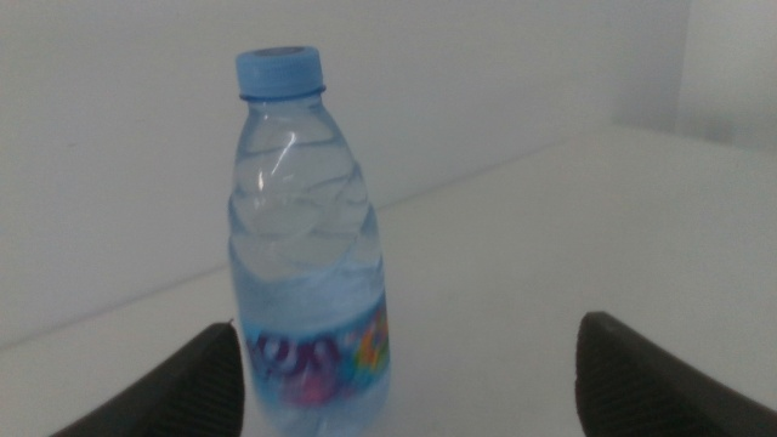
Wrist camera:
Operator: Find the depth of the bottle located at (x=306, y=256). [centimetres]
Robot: 22 cm
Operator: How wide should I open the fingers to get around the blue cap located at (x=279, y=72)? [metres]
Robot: 0.02 m
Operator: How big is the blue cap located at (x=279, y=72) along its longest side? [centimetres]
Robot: 3 cm
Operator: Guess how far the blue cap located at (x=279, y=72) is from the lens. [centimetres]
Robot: 20 cm
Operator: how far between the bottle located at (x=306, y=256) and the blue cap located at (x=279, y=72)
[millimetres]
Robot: 73 mm
